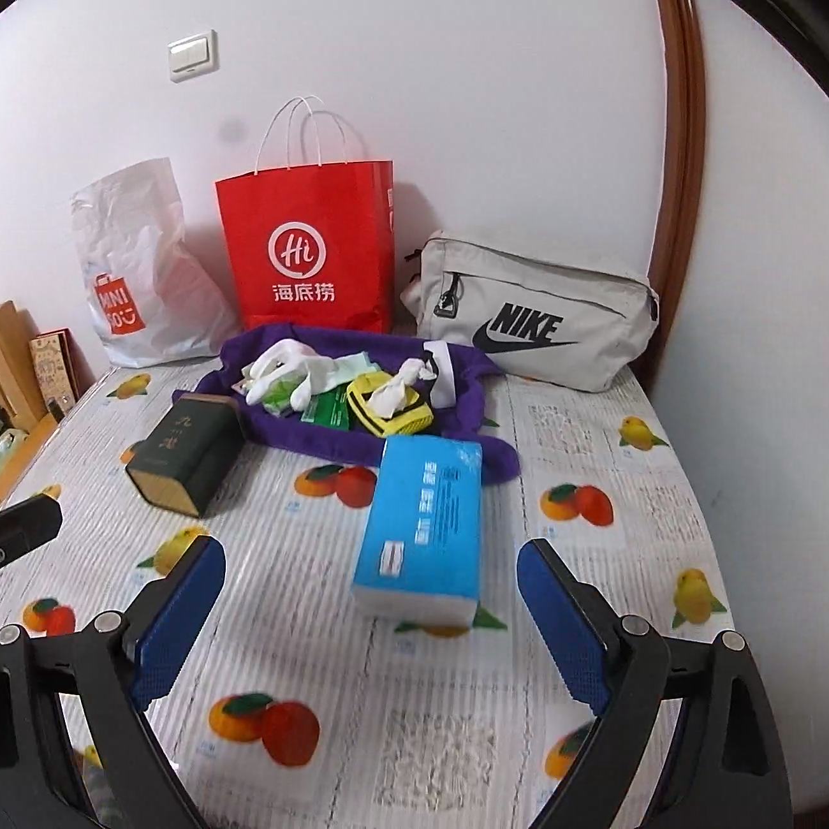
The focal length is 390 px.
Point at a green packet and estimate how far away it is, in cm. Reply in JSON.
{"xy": [330, 410], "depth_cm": 45.1}
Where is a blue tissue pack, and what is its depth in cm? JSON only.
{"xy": [418, 565], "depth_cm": 25.9}
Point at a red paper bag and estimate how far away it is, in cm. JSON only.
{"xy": [308, 234], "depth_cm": 47.5}
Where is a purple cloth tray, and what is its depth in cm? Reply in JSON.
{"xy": [358, 447], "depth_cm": 39.9}
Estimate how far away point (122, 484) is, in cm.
39.7
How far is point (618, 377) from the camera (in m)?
0.52
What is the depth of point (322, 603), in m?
0.30
